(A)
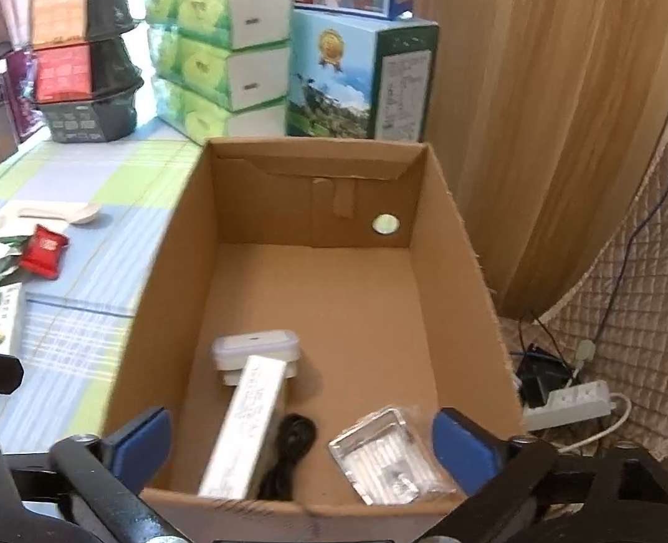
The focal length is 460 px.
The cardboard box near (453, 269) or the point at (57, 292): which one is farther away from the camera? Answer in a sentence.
Comparing the point at (57, 292) and the cardboard box near (453, 269), the more distant object is the point at (57, 292).
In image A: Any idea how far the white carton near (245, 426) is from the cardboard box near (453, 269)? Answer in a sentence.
The actual distance between the white carton near (245, 426) and the cardboard box near (453, 269) is close to 19.1 centimeters.
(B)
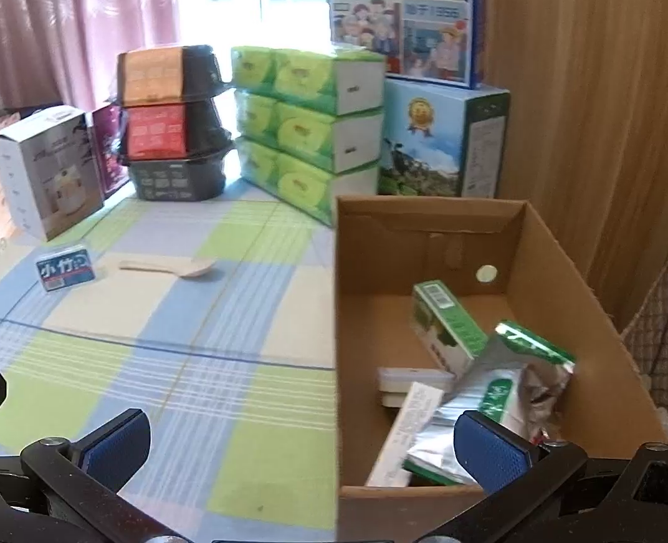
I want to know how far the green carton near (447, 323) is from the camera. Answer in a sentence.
The green carton near (447, 323) is at a depth of 43.0 centimeters.
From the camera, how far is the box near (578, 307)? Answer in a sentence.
Relative to the camera, the box near (578, 307) sits at a depth of 36.6 centimeters.
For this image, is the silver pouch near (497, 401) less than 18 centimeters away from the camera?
Nope.
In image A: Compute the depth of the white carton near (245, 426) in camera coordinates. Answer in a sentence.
The z-distance from the camera to the white carton near (245, 426) is 26.8 centimeters.
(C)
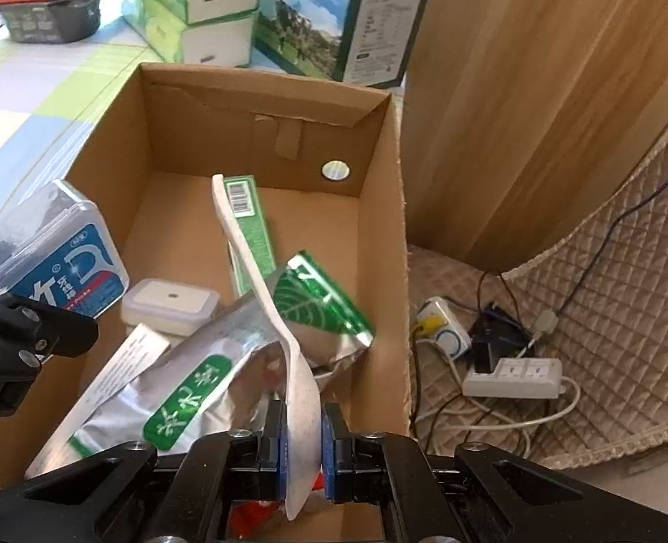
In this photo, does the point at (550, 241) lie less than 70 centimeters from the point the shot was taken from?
Nope.
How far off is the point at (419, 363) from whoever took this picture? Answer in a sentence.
Relative to the camera, the point at (419, 363) sits at a depth of 73.5 centimeters.
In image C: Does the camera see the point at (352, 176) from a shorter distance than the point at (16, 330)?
Nope.
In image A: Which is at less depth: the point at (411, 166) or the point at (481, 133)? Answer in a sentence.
For the point at (411, 166) versus the point at (481, 133), closer to the camera is the point at (411, 166).
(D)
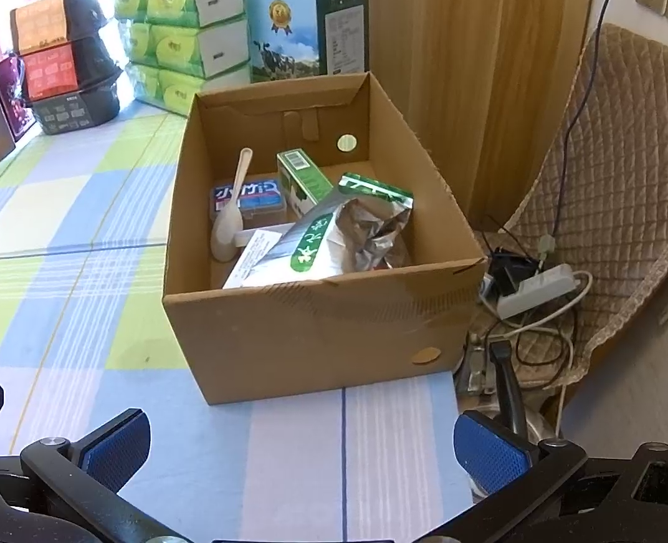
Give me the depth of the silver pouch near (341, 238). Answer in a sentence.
The estimated depth of the silver pouch near (341, 238) from the camera is 36.5 centimeters.
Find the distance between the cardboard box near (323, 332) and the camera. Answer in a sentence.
The camera is separated from the cardboard box near (323, 332) by 32.0 centimeters.
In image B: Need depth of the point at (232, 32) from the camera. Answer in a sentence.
The point at (232, 32) has a depth from the camera of 159.9 centimeters.
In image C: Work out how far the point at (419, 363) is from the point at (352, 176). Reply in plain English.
Straight-line distance, the point at (419, 363) to the point at (352, 176): 39.9 centimeters.
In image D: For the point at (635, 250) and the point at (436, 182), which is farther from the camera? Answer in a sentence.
Between the point at (635, 250) and the point at (436, 182), the object deeper in the scene is the point at (635, 250).
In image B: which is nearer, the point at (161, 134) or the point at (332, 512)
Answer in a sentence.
Depth-wise, of the point at (161, 134) and the point at (332, 512), the nearer is the point at (332, 512).
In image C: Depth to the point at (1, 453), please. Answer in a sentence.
Seen from the camera, the point at (1, 453) lies at a depth of 19.1 centimeters.
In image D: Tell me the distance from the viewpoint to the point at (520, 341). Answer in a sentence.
The depth of the point at (520, 341) is 78.9 centimeters.
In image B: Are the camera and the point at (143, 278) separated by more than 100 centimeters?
Nope.
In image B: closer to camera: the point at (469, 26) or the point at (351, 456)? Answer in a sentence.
Between the point at (469, 26) and the point at (351, 456), the lens is nearest to the point at (351, 456).
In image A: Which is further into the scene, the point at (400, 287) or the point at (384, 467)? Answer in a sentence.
As for the point at (400, 287) and the point at (384, 467), the farther away is the point at (400, 287).
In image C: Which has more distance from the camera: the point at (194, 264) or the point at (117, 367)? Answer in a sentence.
Measured from the camera, the farther of the point at (117, 367) and the point at (194, 264) is the point at (194, 264).
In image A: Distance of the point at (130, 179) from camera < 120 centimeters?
Yep.
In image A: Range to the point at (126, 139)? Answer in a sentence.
The point at (126, 139) appears at a camera distance of 67.9 centimeters.
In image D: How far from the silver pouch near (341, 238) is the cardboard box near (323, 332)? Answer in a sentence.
The Euclidean distance from the cardboard box near (323, 332) to the silver pouch near (341, 238) measures 8.2 centimeters.
